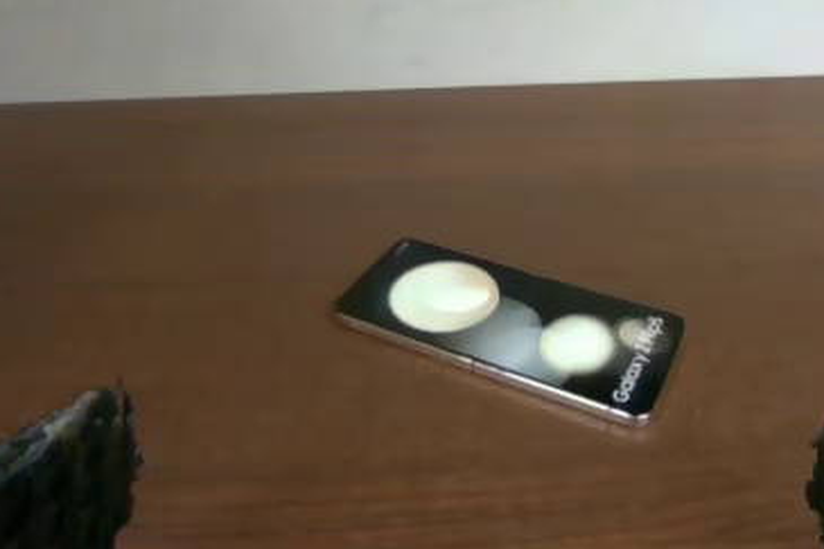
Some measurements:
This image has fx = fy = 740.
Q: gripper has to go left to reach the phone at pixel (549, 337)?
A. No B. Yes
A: A
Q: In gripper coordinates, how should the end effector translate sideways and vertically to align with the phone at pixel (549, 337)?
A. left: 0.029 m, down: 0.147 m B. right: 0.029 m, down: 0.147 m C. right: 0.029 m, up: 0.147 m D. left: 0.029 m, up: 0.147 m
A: B
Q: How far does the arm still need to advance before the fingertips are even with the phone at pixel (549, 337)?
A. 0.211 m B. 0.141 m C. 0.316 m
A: A
